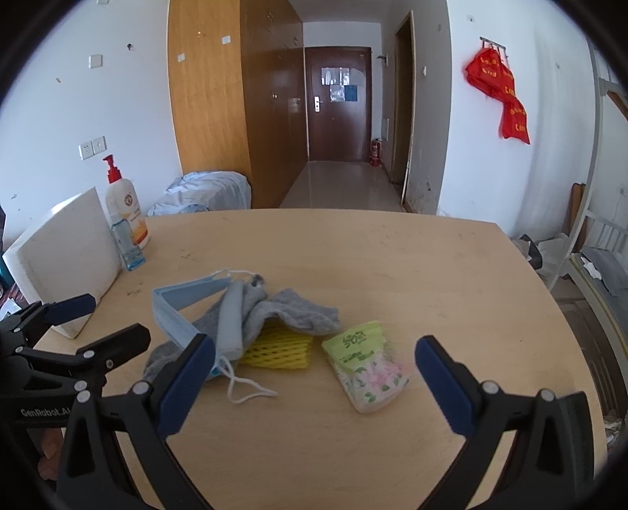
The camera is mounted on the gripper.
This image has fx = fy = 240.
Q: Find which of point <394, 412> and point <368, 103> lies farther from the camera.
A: Point <368, 103>
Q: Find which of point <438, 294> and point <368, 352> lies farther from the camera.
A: Point <438, 294>
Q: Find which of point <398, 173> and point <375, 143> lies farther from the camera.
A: Point <375, 143>
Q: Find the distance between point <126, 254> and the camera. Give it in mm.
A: 319 mm
